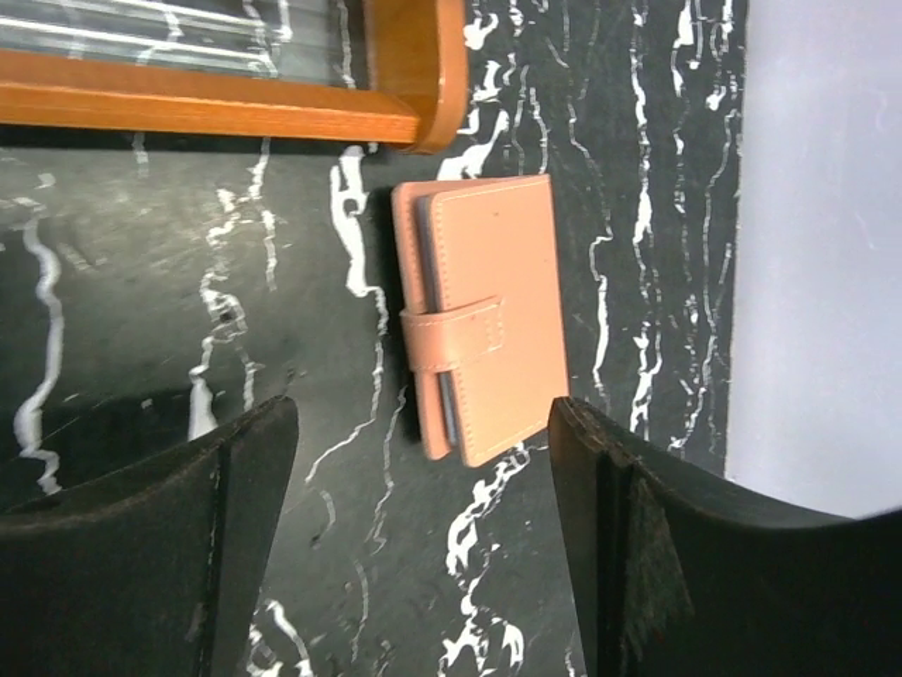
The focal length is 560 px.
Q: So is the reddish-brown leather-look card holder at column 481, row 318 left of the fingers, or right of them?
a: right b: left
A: a
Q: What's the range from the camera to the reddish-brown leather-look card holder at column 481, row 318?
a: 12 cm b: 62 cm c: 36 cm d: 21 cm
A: d
